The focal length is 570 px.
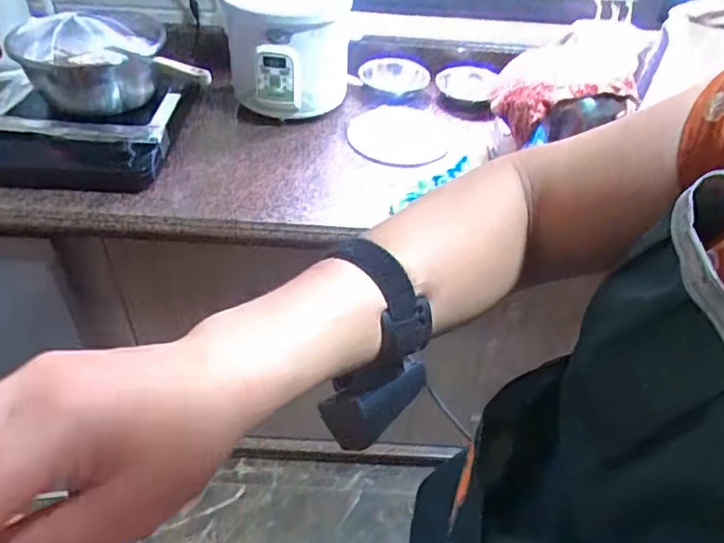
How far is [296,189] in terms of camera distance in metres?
1.022

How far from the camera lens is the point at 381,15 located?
1517 mm

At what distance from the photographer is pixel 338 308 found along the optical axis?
284mm

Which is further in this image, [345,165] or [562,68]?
[562,68]

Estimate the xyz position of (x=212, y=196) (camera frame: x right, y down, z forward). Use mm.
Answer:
(-262, -131, 992)

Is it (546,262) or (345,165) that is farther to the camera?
(345,165)

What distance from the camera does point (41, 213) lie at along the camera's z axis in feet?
3.023

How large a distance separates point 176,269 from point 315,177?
0.388 m

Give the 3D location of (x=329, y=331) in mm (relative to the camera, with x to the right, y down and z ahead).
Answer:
(-15, 29, 270)

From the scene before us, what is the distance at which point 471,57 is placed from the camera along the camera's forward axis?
4.762 feet

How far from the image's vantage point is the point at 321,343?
10.44 inches

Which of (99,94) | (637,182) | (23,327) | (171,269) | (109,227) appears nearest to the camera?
(637,182)

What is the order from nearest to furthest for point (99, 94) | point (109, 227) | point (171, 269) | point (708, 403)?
point (708, 403) < point (109, 227) < point (99, 94) < point (171, 269)

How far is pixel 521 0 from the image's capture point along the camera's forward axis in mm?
1632

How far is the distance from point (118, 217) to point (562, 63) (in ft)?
3.614

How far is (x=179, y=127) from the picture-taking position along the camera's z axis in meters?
1.180

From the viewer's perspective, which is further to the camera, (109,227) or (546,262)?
(109,227)

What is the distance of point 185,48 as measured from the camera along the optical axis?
130.5 cm

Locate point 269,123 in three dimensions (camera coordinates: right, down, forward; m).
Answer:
(-0.196, -0.314, 1.194)

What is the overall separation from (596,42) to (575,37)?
2.32 inches

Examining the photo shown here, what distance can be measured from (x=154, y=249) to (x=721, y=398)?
3.423 ft

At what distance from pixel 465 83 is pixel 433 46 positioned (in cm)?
24.5

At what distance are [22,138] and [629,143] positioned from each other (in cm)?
99.0
